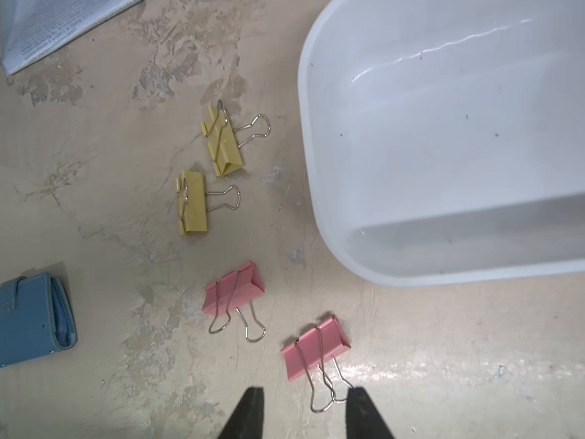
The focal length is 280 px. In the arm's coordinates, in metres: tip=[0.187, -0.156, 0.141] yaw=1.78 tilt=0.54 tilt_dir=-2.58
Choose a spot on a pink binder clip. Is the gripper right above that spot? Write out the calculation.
Pink binder clip: pixel (316, 348)
Where the gripper would land: (340, 315)
Error right in the image ≈ -0.018 m
Error up in the image ≈ -0.022 m
Image right, in the arm's axes = (cos(yaw), sin(yaw)) = (cos(1.78), sin(1.78)) = (-0.208, 0.978)
Image up, in the arm's axes = (-sin(yaw), cos(yaw)) = (-0.978, -0.208)
Move = error right * image right + error up * image up = -0.018 * (-0.208, 0.978) + (-0.022) * (-0.978, -0.208) = (0.025, -0.013) m
Target = tip + move = (0.187, -0.156) + (0.025, -0.013) = (0.212, -0.169) m
Length of the move = sqrt(0.025^2 + (-0.013)^2) = 0.028 m
Lined up (within 0.02 m)? 0.028 >= 0.02, so no
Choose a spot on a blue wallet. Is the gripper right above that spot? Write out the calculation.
Blue wallet: pixel (26, 320)
Where the gripper would land: (340, 315)
Error right in the image ≈ -0.310 m
Error up in the image ≈ -0.014 m
Image right, in the arm's axes = (cos(yaw), sin(yaw)) = (cos(1.78), sin(1.78)) = (-0.208, 0.978)
Image up, in the arm's axes = (-sin(yaw), cos(yaw)) = (-0.978, -0.208)
Move = error right * image right + error up * image up = -0.310 * (-0.208, 0.978) + (-0.014) * (-0.978, -0.208) = (0.078, -0.300) m
Target = tip + move = (0.187, -0.156) + (0.078, -0.300) = (0.265, -0.456) m
Length of the move = sqrt(0.078^2 + (-0.300)^2) = 0.310 m
Lined up (within 0.02 m)? 0.310 >= 0.02, so no
